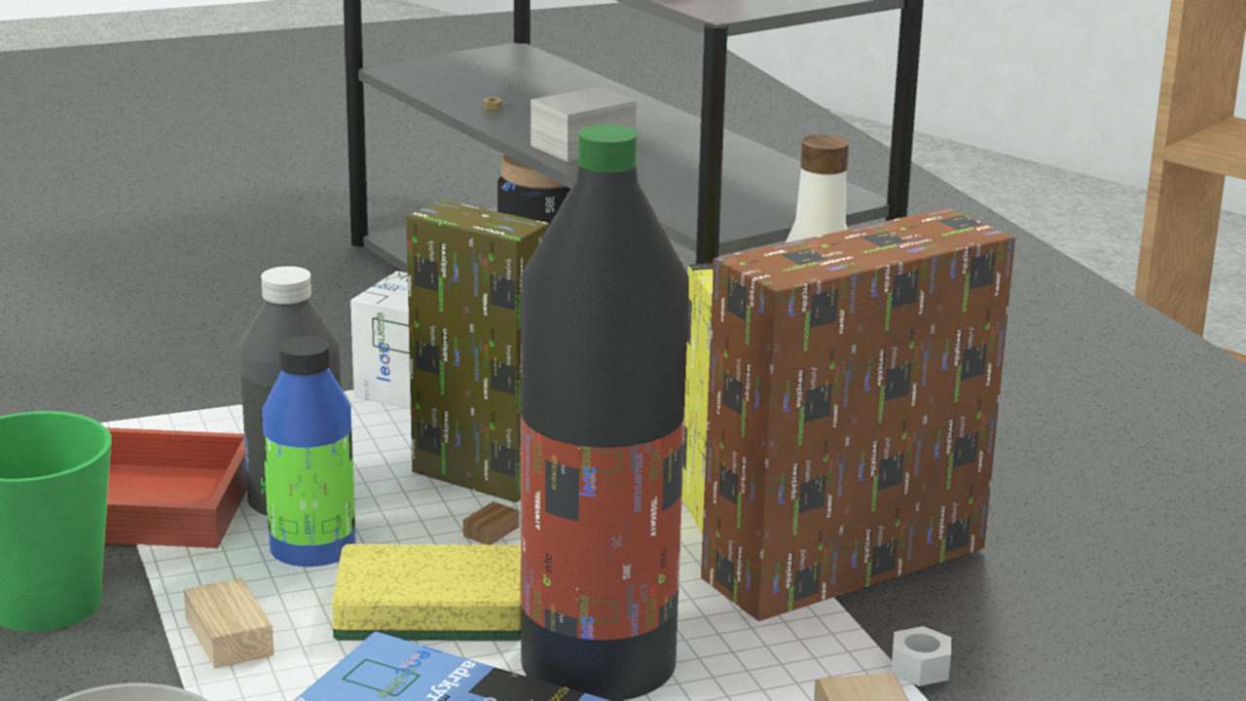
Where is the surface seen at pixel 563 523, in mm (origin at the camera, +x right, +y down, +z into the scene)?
(-32, 91, 1113)

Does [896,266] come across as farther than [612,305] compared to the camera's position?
Yes

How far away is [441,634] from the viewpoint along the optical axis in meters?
1.205

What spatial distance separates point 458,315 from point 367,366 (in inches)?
7.10

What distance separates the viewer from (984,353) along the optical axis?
1.258 m

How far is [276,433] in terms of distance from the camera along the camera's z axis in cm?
125.3

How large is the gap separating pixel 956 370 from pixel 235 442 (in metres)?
0.476

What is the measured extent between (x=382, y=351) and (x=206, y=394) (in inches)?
5.39

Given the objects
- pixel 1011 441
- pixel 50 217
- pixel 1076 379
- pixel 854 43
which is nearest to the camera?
pixel 1011 441

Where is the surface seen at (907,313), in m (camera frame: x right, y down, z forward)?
(0.164, -0.022, 1.211)

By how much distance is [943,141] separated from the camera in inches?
183.38

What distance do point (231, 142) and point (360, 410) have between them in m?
0.648

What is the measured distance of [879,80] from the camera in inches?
187.04

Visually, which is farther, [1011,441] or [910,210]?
[910,210]

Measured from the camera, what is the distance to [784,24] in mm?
1340

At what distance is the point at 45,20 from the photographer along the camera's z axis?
545.7 cm

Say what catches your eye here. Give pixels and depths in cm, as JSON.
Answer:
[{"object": "bottle", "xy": [309, 458], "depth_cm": 125.4}, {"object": "block", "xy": [576, 114], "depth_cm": 151.2}]

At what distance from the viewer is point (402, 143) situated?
2.066 metres
